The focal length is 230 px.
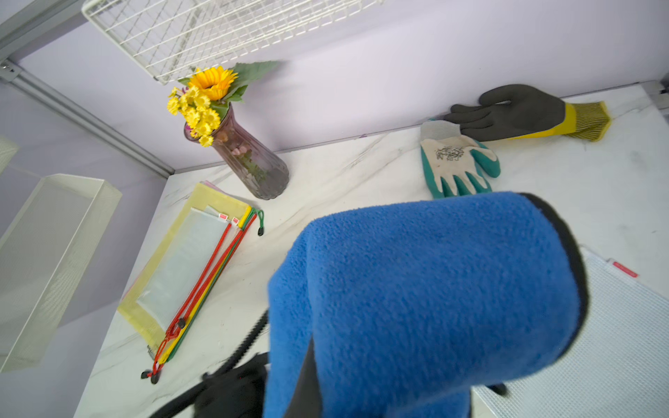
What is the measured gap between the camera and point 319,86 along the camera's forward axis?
0.48m

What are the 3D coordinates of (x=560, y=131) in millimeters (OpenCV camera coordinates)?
(392, -120, 399)

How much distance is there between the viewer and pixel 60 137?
1.816 feet

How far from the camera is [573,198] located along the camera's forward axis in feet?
1.20

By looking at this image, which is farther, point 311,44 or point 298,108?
point 298,108

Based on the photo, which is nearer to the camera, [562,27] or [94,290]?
[562,27]

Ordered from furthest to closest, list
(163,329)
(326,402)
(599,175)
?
(163,329)
(599,175)
(326,402)

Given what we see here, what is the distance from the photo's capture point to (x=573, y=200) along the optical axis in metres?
0.36

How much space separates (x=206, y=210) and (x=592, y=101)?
2.804 ft

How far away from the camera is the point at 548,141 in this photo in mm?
412

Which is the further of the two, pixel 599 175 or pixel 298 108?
pixel 298 108

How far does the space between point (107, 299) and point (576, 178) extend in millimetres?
1043

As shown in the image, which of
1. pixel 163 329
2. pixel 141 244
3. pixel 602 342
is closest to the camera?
pixel 602 342

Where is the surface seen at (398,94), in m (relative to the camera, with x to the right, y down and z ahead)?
(0.140, -0.216, 0.483)

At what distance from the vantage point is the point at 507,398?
0.30 meters

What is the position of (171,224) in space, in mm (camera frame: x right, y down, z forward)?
(-441, 46, 648)

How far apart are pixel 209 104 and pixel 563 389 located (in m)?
0.60

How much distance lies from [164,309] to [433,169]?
0.65 meters

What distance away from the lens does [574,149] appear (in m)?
0.39

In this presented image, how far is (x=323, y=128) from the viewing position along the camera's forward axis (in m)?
0.57

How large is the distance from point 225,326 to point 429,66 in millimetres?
612

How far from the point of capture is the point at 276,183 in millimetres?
546

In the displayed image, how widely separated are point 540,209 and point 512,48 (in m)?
0.47
